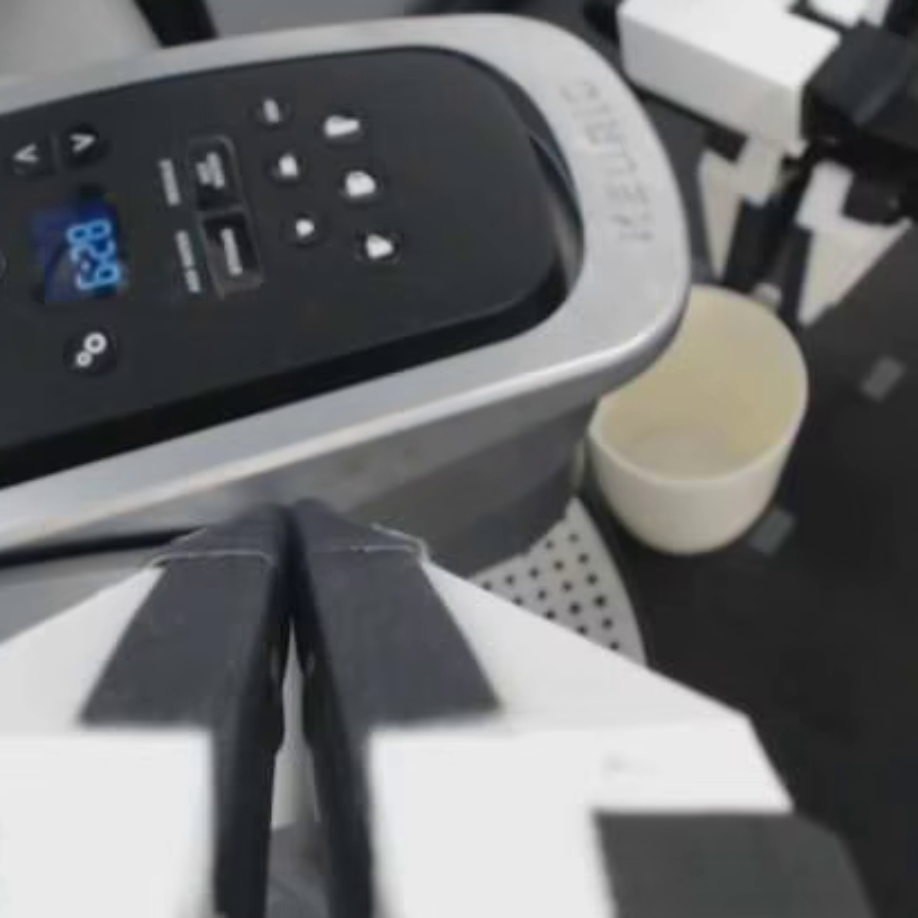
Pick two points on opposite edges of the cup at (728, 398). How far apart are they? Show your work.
True size ≈ 9.4 cm
Edge pixels: (624, 527), (786, 329)
Apparent size = √((786 - 624)² + (527 - 329)²) = 256 px
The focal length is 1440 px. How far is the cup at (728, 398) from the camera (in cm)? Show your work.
Depth = focal length · true size / apparent size = 1440 · 9.4 / 256 = 52.9 cm
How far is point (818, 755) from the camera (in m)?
0.510
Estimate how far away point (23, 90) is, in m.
0.311
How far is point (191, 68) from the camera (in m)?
0.309
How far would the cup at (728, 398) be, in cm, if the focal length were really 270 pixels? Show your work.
Depth = focal length · true size / apparent size = 270 · 9.4 / 256 = 9.9 cm
